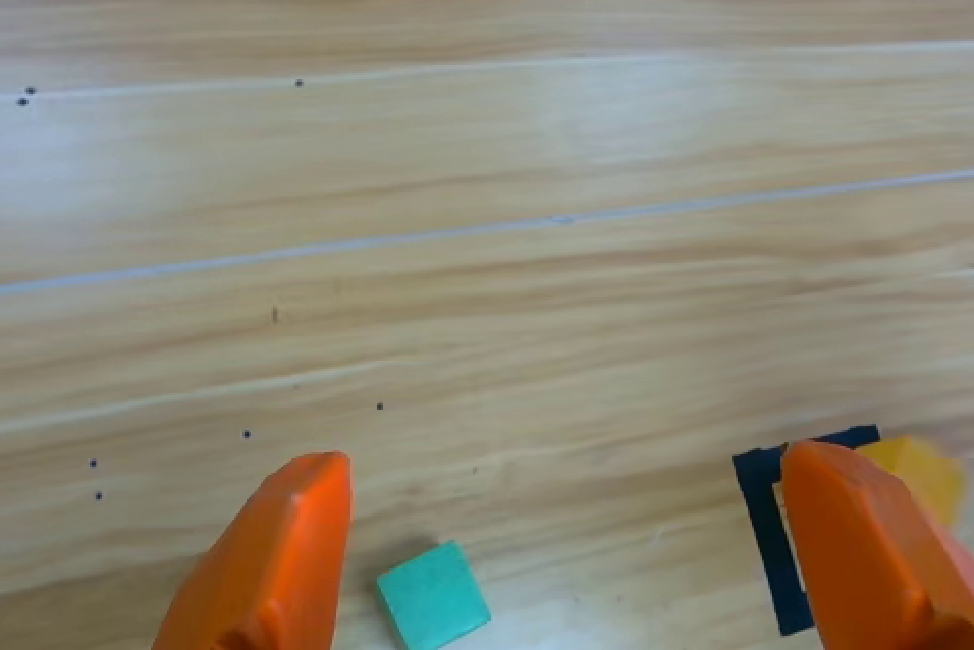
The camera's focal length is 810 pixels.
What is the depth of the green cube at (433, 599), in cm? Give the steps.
Physical size ~ 4.0 cm
Endpoints: (392, 619), (473, 581)
Size in the image = sqrt((473 - 392)**2 + (619 - 581)**2) = 89 px
Depth = focal length * physical size / size in the image = 810 * 4.0 / 89 = 36.4 cm
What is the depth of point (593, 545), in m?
0.43
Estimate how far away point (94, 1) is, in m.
0.42
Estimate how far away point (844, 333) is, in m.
0.49
